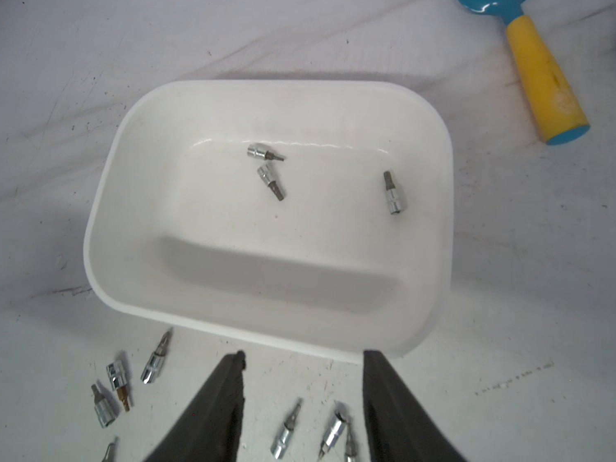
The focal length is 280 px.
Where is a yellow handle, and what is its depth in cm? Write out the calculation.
Location: (560, 118)
Opposite edges: (515, 19), (569, 140)
Size in the image = √((569 - 515)² + (140 - 19)²) = 133 px
Actual size ≈ 10.3 cm
Depth = focal length · actual size / size in the image = 280 · 10.3 / 133 = 21.7 cm
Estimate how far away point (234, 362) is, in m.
0.088
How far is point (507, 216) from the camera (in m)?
0.212
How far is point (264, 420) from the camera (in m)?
0.210
